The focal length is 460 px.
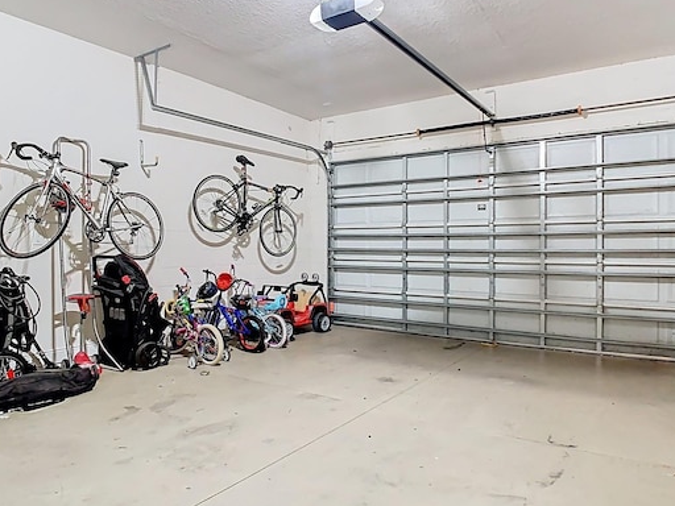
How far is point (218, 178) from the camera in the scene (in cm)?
586

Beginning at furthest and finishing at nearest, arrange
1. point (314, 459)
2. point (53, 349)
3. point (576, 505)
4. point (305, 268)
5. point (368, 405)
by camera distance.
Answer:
point (305, 268) > point (53, 349) > point (368, 405) > point (314, 459) > point (576, 505)

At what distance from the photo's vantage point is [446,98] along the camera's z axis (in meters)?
5.95

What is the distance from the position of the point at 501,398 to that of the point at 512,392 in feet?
0.68

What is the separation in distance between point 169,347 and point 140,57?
3.03m

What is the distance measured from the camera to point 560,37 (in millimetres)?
4136

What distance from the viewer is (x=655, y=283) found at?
4.61 meters

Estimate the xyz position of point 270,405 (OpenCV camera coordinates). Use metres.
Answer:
(-0.47, 1.09, 3.38)

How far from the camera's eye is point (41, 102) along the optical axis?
4300 mm

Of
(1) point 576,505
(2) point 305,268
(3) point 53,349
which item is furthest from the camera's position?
(2) point 305,268

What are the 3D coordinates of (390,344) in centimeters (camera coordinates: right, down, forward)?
(65, 109, 553)

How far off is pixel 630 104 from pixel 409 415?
406 cm

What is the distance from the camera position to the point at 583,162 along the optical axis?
496cm

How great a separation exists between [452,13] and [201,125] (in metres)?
3.29

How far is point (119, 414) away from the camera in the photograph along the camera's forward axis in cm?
327

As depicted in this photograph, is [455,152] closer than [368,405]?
No

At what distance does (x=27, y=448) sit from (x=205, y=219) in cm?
334

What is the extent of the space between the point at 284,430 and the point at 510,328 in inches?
139

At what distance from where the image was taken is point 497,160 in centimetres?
553

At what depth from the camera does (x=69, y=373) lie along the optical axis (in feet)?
12.1

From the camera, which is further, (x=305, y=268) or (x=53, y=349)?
(x=305, y=268)

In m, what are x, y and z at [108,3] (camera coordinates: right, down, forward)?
(-1.86, -2.04, 3.80)
